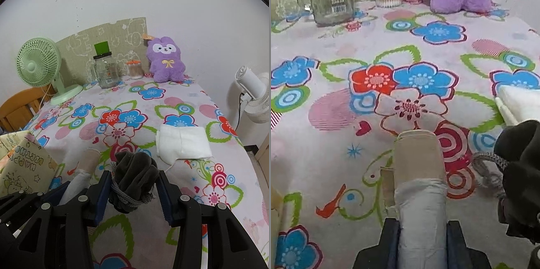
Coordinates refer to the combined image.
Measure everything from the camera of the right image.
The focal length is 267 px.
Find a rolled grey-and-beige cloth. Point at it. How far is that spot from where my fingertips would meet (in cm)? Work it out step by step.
Where the fingertips would meet: at (418, 227), depth: about 13.1 cm
Rolled grey-and-beige cloth: at (418, 202), depth: about 11.9 cm
Forward = object depth - fingertip depth = 11.9 - 13.1 = -1.2 cm
Right of the fingertips: about 0.0 cm
Down from the fingertips: about -1.5 cm
Distance = sqrt(forward^2 + right^2 + down^2) = sqrt((-1.2)^2 + 0.0^2 + (-1.5)^2) = 1.9 cm
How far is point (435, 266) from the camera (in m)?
0.101
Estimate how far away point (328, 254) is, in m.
0.158
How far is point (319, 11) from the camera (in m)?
0.386
